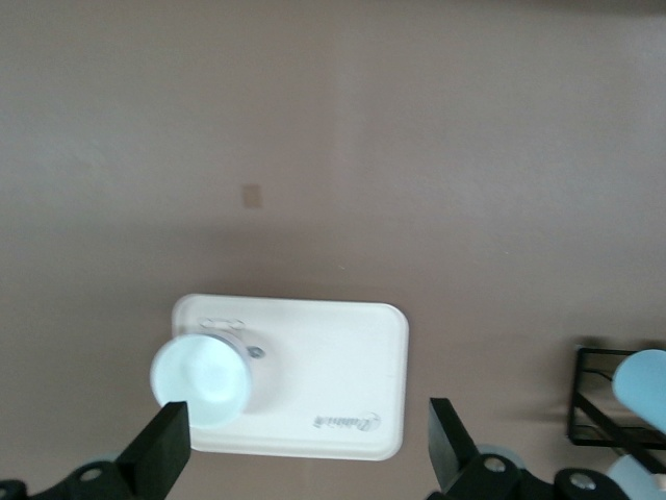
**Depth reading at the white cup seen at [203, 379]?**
About 20.9 inches.

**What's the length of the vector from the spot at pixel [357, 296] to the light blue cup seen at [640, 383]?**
It's about 12.7 inches.

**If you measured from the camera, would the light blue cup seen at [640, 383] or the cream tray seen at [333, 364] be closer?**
Looks like the light blue cup.

